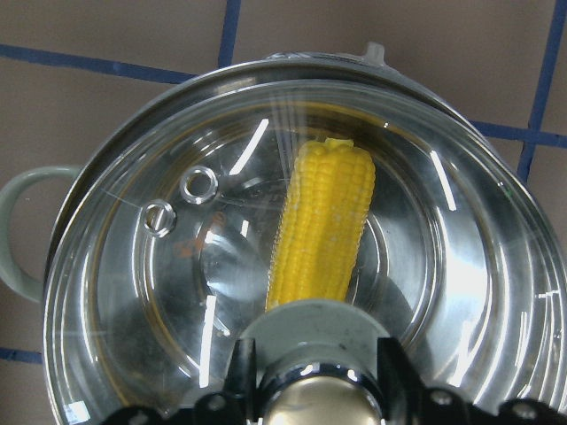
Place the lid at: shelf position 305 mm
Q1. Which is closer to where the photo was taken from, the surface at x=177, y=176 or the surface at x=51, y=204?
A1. Depth-wise, of the surface at x=177, y=176 and the surface at x=51, y=204, the nearer is the surface at x=177, y=176.

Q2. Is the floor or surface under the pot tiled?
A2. Yes, it is tiled.

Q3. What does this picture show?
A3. A view from above of a metal pot under a clear lid, with a yellow ear of corn visible through the glass and a gripper at the bottom edge.

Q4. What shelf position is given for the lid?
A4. 305 mm

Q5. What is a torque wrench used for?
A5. It is used to tighten a bolt or nut to a set amount of turning force.

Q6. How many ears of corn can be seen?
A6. There is one ear of corn.

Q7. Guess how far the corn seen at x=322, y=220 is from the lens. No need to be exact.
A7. The corn seen at x=322, y=220 lies at roughly 229 millimeters from the camera.

